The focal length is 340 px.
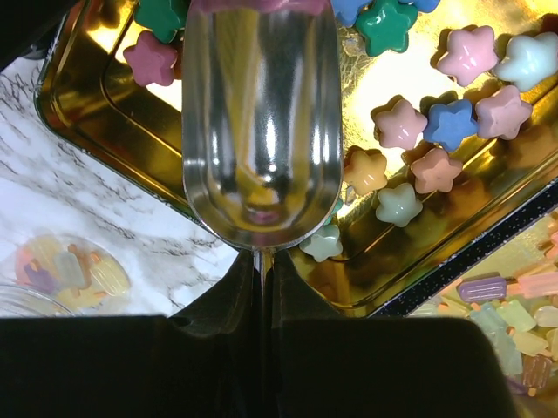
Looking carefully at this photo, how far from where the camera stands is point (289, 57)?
5.21 inches

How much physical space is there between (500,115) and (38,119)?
0.762 feet

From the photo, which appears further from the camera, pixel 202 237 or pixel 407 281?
pixel 202 237

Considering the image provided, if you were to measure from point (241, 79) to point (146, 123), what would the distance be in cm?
6.8

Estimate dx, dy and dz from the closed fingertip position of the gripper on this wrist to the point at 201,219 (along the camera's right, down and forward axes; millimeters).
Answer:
(-23, -16, -22)

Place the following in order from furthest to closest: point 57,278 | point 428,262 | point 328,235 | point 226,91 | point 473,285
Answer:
point 57,278 → point 473,285 → point 328,235 → point 428,262 → point 226,91

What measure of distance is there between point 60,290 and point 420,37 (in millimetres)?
274

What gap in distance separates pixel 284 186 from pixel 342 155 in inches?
1.05

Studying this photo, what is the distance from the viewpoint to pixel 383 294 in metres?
0.171

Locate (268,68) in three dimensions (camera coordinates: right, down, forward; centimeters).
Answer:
(-0.5, -5.5, 13.2)

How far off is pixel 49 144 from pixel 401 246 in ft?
0.665

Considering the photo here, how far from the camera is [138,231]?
0.709ft

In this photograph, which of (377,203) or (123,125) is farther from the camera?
(377,203)

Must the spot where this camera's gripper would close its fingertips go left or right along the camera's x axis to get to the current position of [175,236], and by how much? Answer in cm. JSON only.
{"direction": "left", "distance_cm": 6.1}

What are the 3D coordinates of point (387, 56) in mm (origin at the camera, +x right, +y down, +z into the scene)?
(49, -71, 156)

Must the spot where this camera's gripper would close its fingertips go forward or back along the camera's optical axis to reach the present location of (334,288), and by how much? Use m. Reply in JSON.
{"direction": "forward", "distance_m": 0.046}

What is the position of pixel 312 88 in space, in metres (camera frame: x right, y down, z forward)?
(0.012, -0.048, 0.134)

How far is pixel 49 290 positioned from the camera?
9.63 inches

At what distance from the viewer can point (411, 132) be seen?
16.4cm

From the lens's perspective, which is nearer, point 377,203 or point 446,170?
point 446,170

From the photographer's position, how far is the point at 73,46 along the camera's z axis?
13.6 cm

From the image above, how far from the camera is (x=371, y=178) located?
18.1 centimetres

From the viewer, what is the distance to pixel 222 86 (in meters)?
0.133

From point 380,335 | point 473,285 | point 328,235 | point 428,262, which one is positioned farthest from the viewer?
point 473,285

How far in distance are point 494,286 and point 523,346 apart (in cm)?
6.1

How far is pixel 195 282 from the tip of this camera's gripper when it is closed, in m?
0.104

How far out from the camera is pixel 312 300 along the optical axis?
88 millimetres
